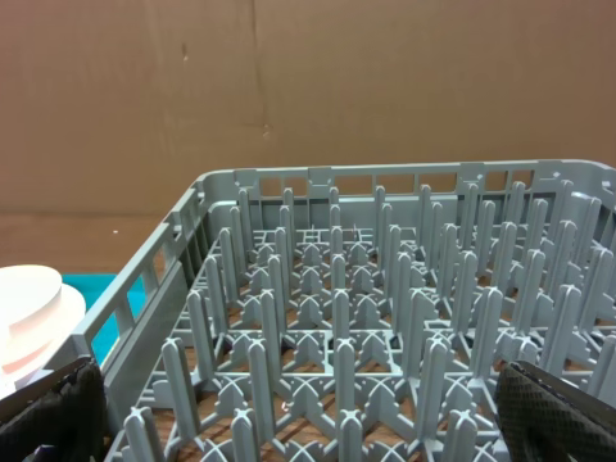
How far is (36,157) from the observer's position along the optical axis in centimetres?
65.1

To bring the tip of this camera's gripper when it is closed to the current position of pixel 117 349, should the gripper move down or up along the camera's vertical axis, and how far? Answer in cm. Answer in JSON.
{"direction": "down", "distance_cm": 4.8}

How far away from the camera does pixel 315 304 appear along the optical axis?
39.2 cm

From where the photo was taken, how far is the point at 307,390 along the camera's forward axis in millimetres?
295

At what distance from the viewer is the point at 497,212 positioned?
1.710ft

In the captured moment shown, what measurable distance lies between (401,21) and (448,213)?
0.247m

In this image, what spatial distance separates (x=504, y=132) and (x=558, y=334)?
1.107 ft

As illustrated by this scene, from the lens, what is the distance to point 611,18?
1.615ft

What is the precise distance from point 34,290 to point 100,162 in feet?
1.026

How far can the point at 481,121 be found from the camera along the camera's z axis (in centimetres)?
55.3

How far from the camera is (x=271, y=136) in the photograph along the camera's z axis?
592 millimetres

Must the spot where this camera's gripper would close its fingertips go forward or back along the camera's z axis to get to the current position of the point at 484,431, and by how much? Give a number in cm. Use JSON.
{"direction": "forward", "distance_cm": 17.2}

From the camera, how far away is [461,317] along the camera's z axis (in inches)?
13.97

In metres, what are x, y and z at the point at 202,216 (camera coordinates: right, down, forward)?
(-0.124, -0.017, 0.485)

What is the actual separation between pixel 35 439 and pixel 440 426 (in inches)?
10.37

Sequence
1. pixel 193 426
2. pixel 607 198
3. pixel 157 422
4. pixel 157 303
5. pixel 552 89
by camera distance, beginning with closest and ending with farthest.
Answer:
1. pixel 193 426
2. pixel 157 422
3. pixel 157 303
4. pixel 607 198
5. pixel 552 89

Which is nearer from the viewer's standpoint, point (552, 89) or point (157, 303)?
point (157, 303)

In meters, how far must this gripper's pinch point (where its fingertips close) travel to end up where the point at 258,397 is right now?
0.179

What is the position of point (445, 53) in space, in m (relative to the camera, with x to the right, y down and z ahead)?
(0.174, -0.224, 0.525)

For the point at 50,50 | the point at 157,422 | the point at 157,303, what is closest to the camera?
the point at 157,422

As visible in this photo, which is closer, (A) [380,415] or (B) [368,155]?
(A) [380,415]

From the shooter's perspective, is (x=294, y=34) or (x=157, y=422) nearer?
(x=157, y=422)

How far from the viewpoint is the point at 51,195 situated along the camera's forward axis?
677 mm

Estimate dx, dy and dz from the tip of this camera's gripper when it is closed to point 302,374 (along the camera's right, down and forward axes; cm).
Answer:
(-0.2, 7.3, 21.8)

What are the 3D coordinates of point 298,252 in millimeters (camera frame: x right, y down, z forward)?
(-12, 26, 507)

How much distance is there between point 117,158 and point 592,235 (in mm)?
650

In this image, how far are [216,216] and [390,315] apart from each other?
24.6 cm
